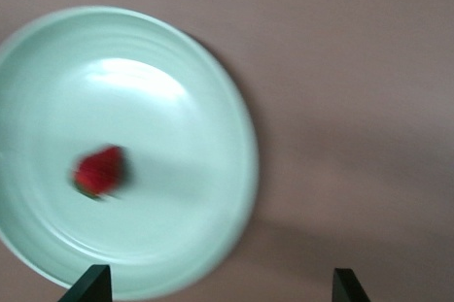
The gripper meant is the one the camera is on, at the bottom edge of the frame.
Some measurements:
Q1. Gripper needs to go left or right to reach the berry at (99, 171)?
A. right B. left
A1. B

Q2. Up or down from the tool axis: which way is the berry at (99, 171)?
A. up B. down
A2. A

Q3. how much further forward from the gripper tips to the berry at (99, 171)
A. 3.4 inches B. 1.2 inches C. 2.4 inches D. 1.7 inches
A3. A

